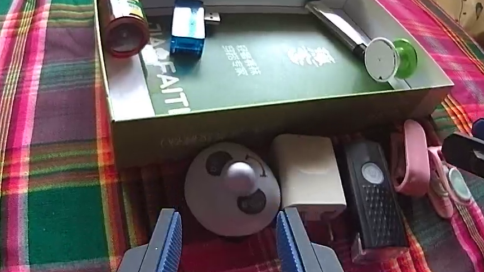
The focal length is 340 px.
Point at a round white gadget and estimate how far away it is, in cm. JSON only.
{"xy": [233, 192], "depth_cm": 14.5}
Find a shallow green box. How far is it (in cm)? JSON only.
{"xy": [272, 115], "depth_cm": 16.4}
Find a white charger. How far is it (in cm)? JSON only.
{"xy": [308, 174], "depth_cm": 15.9}
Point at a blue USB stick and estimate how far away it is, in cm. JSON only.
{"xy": [188, 26], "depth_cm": 21.9}
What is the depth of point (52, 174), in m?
0.151
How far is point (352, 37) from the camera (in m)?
0.267
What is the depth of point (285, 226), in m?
0.106
